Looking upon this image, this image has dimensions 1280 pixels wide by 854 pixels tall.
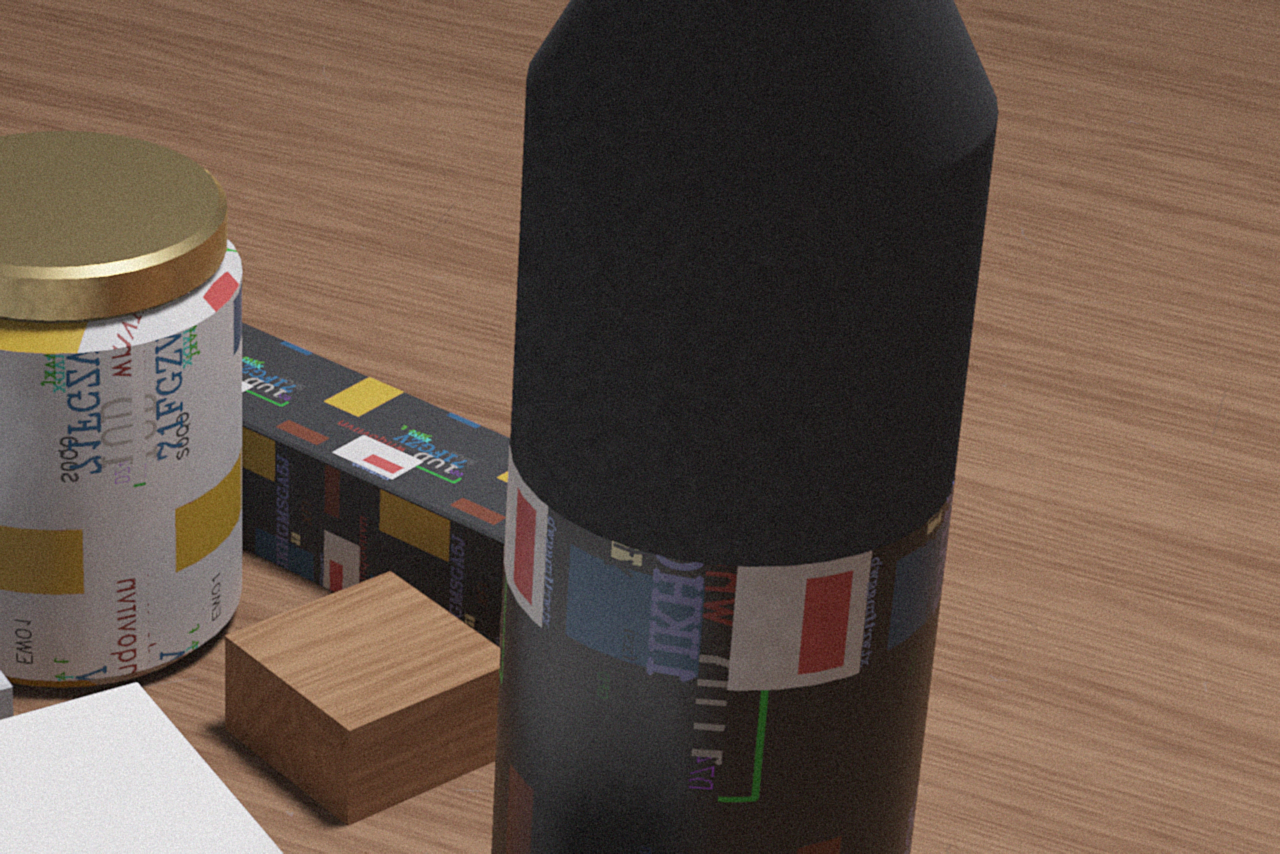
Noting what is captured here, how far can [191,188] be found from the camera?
0.834 meters

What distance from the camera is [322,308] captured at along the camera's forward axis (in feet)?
3.413

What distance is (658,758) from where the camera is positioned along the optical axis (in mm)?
647

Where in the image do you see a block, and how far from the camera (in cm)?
(364, 696), 80.6 cm

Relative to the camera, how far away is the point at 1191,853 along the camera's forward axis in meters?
0.816

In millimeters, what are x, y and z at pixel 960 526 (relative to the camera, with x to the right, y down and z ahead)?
(90, 28, 947)

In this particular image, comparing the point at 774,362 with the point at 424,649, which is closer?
the point at 774,362

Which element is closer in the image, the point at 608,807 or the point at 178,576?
the point at 608,807

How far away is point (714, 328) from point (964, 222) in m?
0.051

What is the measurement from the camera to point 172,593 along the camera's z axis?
844 millimetres

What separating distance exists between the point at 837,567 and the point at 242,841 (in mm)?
143

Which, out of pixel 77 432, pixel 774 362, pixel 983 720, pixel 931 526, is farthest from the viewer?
pixel 983 720

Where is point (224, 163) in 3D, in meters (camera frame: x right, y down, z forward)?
(-0.140, -0.089, 1.128)

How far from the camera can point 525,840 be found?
67.9cm

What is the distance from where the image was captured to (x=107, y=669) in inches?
33.23

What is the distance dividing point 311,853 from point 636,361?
0.232m

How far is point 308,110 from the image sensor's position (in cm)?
117.0

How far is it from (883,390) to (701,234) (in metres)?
0.049
